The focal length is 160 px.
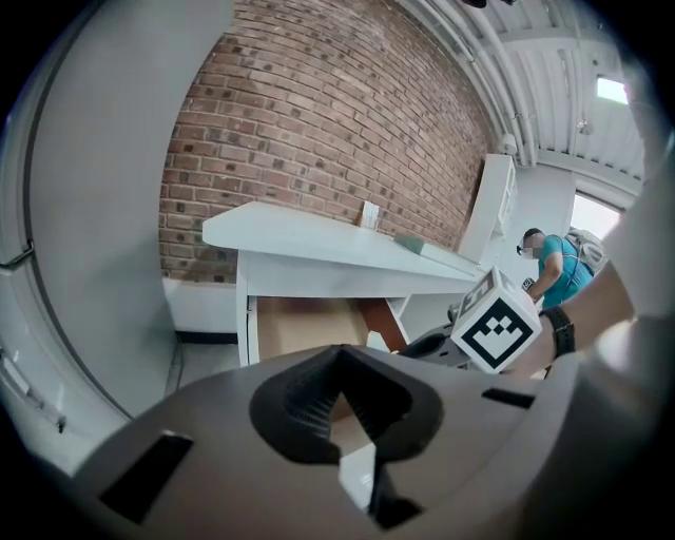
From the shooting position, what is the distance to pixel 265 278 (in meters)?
0.180

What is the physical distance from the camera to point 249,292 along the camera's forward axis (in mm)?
178

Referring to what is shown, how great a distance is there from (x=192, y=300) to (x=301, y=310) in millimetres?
611

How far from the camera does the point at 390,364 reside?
0.078m

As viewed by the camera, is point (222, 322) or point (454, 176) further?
point (454, 176)

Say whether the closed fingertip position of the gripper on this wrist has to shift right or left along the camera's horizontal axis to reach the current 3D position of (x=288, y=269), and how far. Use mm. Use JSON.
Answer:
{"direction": "left", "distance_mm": 69}

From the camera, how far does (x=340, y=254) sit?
0.153 meters

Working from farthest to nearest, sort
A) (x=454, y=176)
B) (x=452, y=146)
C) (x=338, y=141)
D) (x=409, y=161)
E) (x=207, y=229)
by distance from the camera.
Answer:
1. (x=454, y=176)
2. (x=452, y=146)
3. (x=409, y=161)
4. (x=338, y=141)
5. (x=207, y=229)

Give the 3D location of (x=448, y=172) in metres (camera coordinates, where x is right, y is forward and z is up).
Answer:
(0.840, 0.961, 0.754)

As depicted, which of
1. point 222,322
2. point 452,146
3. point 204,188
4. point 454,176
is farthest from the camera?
point 454,176

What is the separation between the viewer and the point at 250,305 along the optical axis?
204mm

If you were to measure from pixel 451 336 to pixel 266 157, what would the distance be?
0.740 metres

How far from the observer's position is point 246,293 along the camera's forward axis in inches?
6.92

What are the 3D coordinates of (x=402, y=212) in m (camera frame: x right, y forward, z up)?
(0.398, 0.925, 0.366)

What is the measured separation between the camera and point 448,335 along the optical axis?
0.185 metres

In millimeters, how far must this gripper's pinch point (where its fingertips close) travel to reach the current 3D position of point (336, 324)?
258

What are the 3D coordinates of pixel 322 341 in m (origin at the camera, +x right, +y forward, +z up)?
(-0.034, 0.316, -0.147)

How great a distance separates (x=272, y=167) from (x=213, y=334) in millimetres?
930

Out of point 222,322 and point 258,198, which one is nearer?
point 258,198

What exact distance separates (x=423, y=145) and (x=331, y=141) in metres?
0.630

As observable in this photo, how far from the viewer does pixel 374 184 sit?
0.761m

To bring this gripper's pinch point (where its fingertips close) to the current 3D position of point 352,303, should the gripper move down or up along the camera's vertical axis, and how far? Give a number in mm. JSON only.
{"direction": "down", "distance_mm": 34}

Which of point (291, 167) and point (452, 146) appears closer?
point (291, 167)

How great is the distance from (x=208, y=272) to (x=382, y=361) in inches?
30.77

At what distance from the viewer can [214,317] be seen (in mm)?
641

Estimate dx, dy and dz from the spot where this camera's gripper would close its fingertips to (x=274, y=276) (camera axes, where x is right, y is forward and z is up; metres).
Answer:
(-0.085, 0.074, 0.046)

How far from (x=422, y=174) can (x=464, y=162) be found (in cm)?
63.6
